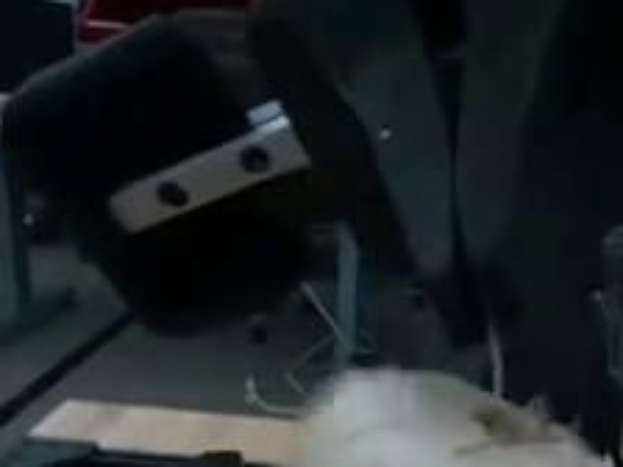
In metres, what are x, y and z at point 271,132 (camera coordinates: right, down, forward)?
(-0.007, -0.020, 0.186)

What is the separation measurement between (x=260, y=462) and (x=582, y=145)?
1.850ft

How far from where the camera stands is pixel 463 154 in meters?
0.118

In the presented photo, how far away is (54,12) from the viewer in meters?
4.406

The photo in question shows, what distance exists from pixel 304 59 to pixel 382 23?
0.016 m

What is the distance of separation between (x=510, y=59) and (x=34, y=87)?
0.330ft

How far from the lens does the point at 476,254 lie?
0.345 feet

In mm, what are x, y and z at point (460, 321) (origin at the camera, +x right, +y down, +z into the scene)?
(18, 10, 107)

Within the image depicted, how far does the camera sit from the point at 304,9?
15.6 cm

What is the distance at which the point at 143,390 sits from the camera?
2857mm

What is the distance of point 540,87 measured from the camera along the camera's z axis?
124 mm

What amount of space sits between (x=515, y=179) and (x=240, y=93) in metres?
0.099

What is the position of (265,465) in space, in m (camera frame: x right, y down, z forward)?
(-0.032, 0.170, 0.659)

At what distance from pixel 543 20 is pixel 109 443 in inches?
25.52

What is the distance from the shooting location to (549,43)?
12.9 cm

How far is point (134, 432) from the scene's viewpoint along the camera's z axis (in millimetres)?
746

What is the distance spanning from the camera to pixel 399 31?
0.147 meters
